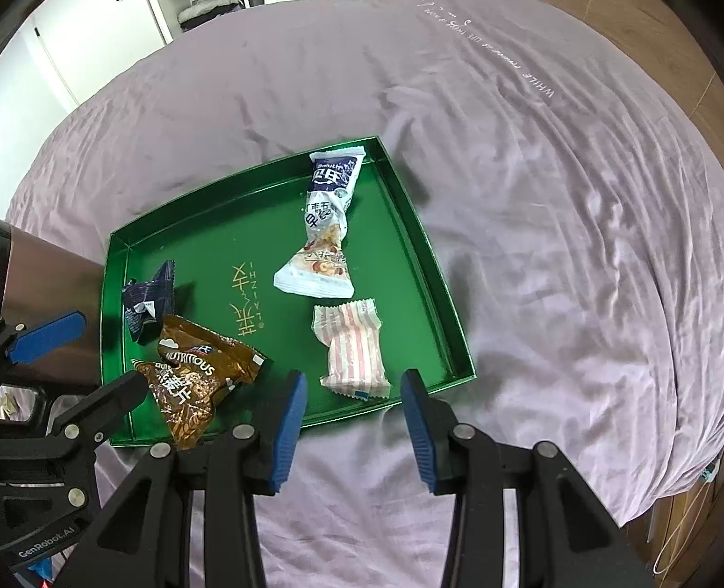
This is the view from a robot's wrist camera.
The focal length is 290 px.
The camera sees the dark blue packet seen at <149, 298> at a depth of 188 mm.
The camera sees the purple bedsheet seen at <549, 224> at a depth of 228 mm.
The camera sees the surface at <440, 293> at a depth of 199 mm.
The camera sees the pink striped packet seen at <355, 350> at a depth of 184 mm.
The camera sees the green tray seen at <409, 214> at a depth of 218 mm.
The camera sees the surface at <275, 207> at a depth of 249 mm.
